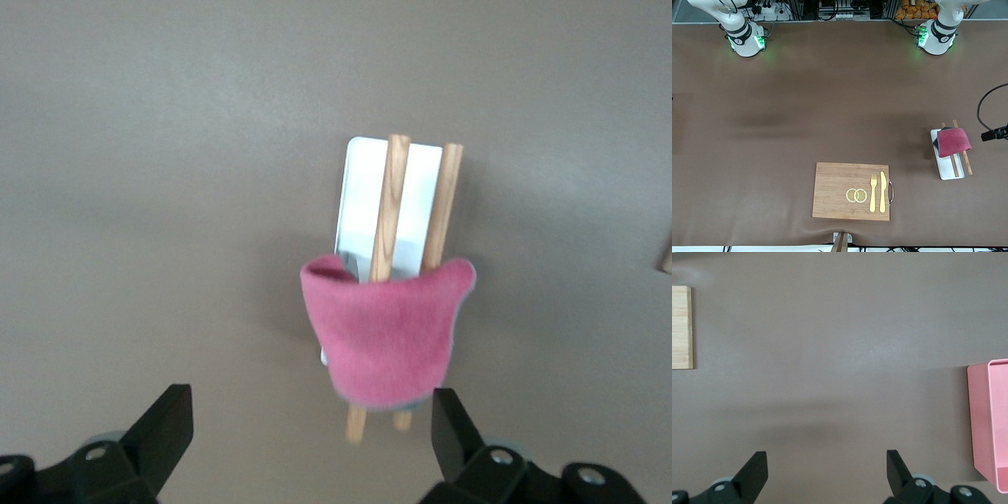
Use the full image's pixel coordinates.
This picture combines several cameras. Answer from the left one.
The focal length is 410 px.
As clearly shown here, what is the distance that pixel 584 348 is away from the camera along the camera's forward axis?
436 millimetres

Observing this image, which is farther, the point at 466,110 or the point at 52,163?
the point at 52,163

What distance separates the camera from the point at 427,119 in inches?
15.15

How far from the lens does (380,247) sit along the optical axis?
284 mm

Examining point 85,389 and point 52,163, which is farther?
point 85,389

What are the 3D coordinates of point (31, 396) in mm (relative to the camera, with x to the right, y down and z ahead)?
(-364, 165, 476)

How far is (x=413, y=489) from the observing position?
48.9cm

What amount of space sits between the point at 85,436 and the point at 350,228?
0.41 metres

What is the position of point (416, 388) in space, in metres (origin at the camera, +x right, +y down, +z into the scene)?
(0.059, 0.101, 0.313)

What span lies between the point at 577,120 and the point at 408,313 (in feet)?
0.84

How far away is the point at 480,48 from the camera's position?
368 millimetres

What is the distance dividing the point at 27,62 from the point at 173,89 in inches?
5.50

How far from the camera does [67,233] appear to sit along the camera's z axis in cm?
42.6

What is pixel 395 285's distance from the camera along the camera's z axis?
29.3 centimetres

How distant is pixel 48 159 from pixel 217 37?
0.21 m

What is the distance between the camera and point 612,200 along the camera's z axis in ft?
1.30

